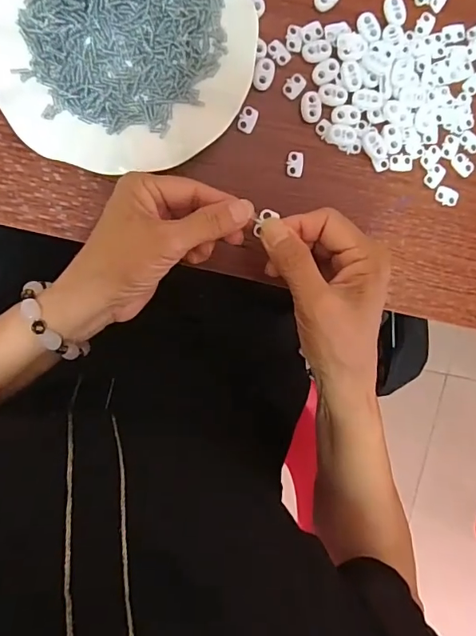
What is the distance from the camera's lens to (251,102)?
349 mm

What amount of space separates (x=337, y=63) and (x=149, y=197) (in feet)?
0.611

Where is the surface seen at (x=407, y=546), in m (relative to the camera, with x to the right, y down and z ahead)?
(0.135, 0.182, 0.391)

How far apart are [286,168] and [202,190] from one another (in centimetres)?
9.3

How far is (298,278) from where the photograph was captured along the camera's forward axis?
0.282 m

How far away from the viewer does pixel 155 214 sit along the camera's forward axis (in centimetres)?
28.7

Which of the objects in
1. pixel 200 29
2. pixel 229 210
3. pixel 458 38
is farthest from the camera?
pixel 458 38

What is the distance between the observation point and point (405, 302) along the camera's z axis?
0.393 m

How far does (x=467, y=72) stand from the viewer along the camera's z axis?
367mm

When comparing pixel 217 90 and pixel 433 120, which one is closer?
pixel 217 90

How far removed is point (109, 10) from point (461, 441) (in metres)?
0.986

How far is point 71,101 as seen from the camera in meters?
0.321

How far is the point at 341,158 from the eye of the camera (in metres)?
0.366

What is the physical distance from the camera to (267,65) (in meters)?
0.344

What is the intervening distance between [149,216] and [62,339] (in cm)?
9.2

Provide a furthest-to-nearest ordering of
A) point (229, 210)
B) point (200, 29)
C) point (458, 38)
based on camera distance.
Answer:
point (458, 38)
point (200, 29)
point (229, 210)

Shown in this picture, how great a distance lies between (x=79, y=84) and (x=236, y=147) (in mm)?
121

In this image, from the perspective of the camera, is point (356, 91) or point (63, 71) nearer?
point (63, 71)

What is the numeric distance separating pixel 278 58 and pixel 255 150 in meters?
0.070

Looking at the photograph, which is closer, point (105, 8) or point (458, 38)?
point (105, 8)

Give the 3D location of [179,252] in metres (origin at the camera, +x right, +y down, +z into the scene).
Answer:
(-0.035, -0.039, 0.274)

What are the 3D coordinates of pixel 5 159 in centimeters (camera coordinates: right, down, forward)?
(-17.1, -11.7, 33.5)

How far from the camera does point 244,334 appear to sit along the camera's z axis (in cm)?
43.6
